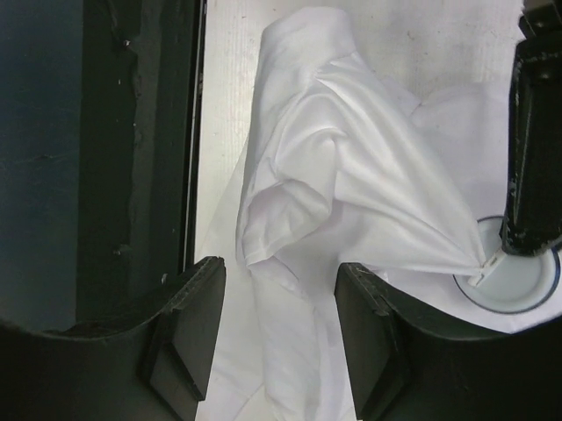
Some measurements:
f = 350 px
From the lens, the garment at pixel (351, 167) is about 175 mm away.
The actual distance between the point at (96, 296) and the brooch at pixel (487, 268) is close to 428 mm.
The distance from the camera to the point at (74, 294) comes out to 430 mm.
